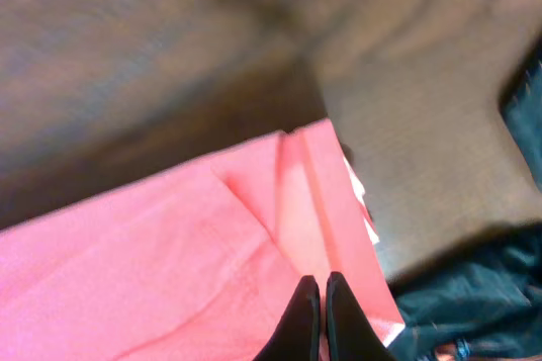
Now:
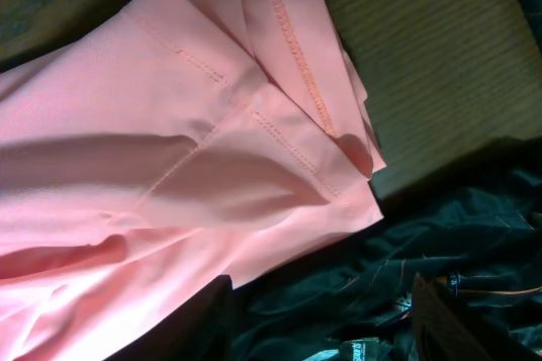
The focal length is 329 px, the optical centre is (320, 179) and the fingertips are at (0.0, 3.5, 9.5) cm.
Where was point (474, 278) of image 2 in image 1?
[480, 346]
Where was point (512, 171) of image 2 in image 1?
[507, 250]
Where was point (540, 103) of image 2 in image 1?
[526, 194]
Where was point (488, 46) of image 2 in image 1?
[482, 151]
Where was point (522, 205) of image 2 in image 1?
[517, 280]
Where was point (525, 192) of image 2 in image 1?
[519, 269]
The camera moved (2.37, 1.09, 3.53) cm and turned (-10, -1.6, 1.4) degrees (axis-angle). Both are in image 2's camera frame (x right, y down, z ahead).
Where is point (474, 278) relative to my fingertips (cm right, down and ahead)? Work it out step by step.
Match in image 1: (480, 346)
Lens distortion: small
Without the rotation = (480, 346) rotated by (10, 1.6, -1.4) degrees = (483, 277)
Parallax in x = 483 - 474 = 9 px, too small to triangulate
Estimated depth ≈ 22.6 cm
Right of the camera ≈ 10.7 cm
Down from the camera ≈ 6.9 cm
Offset = (right, down, depth) - fingertips = (10.7, 6.9, 22.6) - (0.0, 3.5, 9.5) = (10.7, 3.4, 13.1) cm
Between the fingers? no
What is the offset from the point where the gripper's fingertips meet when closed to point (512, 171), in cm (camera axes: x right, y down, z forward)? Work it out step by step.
Match in image 1: (507, 250)
Lens distortion: small
Without the rotation = (507, 250) rotated by (10, 1.6, -1.4) degrees = (516, 188)
Parallax in y = 188 - 171 = 17 px
Pixels from centre = 188 - 179 = 9 px
Depth = (focal length × move down - pixels from centre × move ahead) / parallax = (329 × 1.09 - 9 × 3.53) / 17 = (358.61 - 31.77) / 17 = 326.84 / 17 = 19.2 cm
Right of the camera = (x - centre x) × depth / focal length = (512 - 320) × 19.2 / 329 = 11.2 cm
Down from the camera = (y - centre y) × depth / focal length = (171 - 179) × 19.2 / 329 = -0.5 cm
Offset = (right, down, depth) - fingertips = (11.2, -0.5, 19.2) - (0.0, 3.5, 9.5) = (11.2, -4.0, 9.7) cm
Between the fingers? no
